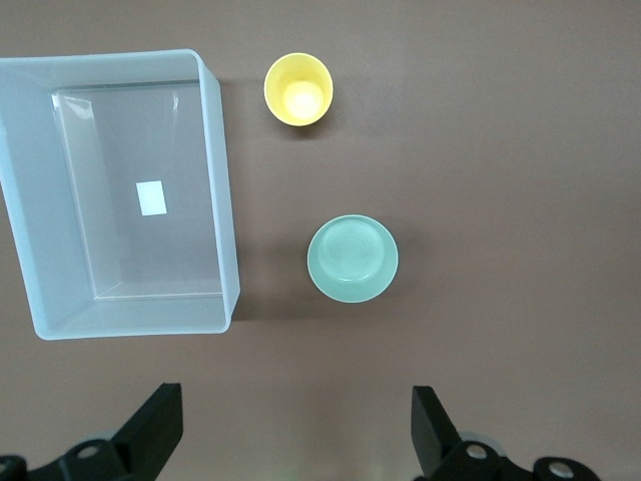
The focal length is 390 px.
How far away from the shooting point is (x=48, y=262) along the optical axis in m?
0.479

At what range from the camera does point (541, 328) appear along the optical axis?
58.4cm

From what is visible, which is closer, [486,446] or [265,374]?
[486,446]

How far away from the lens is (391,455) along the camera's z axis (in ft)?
2.097

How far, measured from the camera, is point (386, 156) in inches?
20.69

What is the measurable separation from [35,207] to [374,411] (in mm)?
552

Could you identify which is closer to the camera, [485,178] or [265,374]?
[485,178]

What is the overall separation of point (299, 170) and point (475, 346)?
373 millimetres

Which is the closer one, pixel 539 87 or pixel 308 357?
pixel 539 87

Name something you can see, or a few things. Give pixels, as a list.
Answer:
- clear bin [215, 160]

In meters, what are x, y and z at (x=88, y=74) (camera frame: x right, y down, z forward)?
(-0.284, -0.205, 0.464)

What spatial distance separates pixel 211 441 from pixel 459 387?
412 millimetres

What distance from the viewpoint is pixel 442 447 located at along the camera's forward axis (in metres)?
0.112

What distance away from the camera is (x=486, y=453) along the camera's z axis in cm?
10.2

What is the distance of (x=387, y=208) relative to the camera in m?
0.543

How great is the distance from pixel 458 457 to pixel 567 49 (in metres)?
0.564

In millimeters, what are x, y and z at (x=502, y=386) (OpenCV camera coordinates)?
(282, 223, 608)

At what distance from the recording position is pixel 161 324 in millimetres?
488
